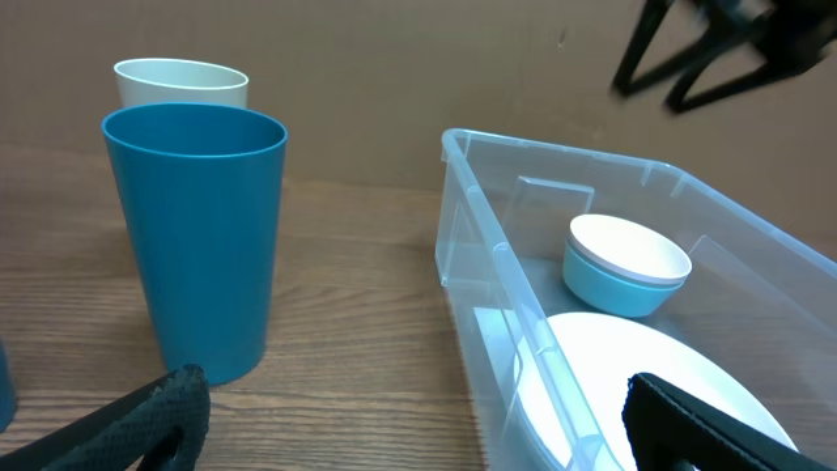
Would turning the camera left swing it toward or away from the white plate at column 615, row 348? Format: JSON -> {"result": "away from"}
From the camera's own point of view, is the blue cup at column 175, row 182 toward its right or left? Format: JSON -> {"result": "left"}
